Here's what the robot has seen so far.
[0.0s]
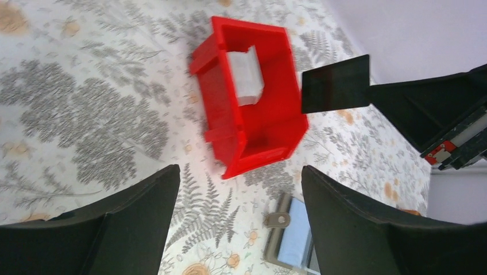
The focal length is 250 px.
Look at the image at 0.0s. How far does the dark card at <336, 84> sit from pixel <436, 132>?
108 millimetres.

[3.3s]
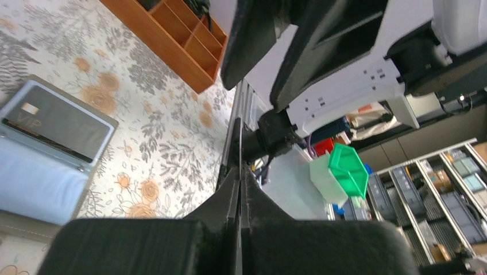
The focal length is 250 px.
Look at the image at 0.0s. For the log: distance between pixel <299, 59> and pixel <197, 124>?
257 millimetres.

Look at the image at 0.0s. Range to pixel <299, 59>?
466 millimetres.

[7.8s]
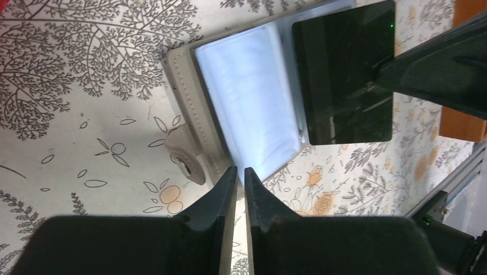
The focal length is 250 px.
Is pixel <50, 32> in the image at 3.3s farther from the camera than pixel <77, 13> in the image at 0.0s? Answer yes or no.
Yes.

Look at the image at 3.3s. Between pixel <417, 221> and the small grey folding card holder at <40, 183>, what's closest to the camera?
The small grey folding card holder at <40, 183>.

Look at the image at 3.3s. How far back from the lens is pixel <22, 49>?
282 millimetres.

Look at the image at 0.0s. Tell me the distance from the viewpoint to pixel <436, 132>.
187 millimetres.

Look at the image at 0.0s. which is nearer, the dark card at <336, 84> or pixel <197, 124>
The dark card at <336, 84>.

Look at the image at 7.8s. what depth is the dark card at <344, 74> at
150 millimetres.

